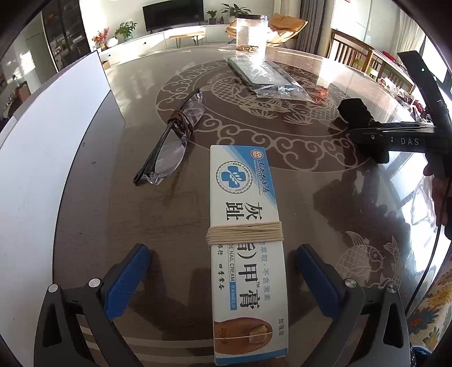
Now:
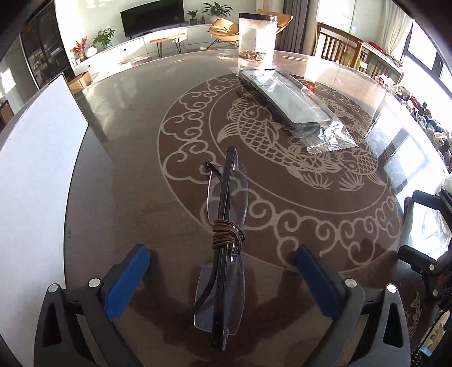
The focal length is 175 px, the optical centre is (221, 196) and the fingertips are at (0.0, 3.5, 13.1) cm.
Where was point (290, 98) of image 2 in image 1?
[259, 71]
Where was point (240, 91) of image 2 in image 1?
[225, 69]
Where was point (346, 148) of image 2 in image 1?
[298, 100]
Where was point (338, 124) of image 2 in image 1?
[297, 88]
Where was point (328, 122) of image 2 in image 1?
[288, 85]
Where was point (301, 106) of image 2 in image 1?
[266, 76]
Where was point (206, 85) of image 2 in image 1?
[200, 66]
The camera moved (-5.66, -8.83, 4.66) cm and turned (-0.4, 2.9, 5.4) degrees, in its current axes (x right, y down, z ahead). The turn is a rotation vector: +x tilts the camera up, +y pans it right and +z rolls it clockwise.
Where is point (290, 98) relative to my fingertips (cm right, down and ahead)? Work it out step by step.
In image 1: (259, 71)
Lens distortion: too large to triangulate
Depth ≈ 18.7 cm
Right of the camera ≈ 8.9 cm
Down from the camera ≈ -12.7 cm
Offset = (right, down, depth) - fingertips = (8.9, -12.7, 18.7) - (0.0, 3.5, 13.1) = (8.9, -16.2, 5.6) cm
Between the fingers? no
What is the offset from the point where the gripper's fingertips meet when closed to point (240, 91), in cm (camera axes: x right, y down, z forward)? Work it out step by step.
In image 1: (225, 69)
Lens distortion: too large to triangulate
Depth ≈ 21.2 cm
Right of the camera ≈ 2.7 cm
Down from the camera ≈ -14.8 cm
Offset = (right, down, depth) - fingertips = (2.7, -14.8, 21.2) - (0.0, 3.5, 13.1) = (2.7, -18.3, 8.1) cm
Between the fingers? no
